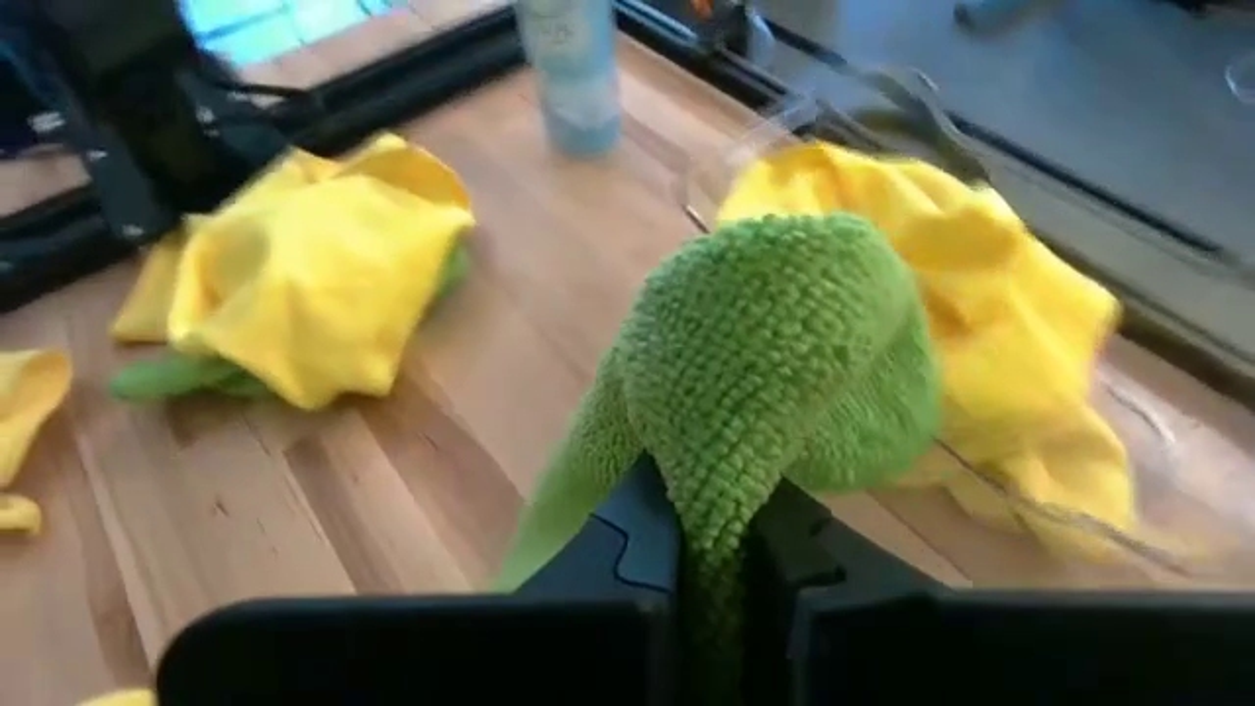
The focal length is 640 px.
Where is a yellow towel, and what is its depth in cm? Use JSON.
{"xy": [289, 283], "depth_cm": 32.8}
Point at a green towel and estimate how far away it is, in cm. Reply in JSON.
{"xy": [769, 383], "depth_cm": 8.5}
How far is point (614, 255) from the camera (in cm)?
42.4
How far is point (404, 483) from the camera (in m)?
0.34
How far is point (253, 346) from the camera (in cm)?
31.9
